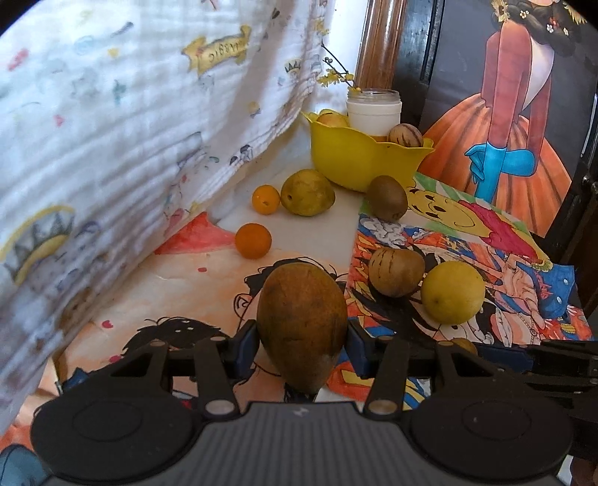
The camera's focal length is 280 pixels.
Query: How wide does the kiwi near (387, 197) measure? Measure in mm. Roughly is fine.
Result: 58 mm.
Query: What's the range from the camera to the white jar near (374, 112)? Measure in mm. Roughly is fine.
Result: 330 mm.
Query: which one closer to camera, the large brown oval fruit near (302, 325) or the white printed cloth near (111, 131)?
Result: The white printed cloth.
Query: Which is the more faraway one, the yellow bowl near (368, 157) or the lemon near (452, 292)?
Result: The yellow bowl.
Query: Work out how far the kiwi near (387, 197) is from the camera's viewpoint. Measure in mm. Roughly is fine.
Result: 321 mm.
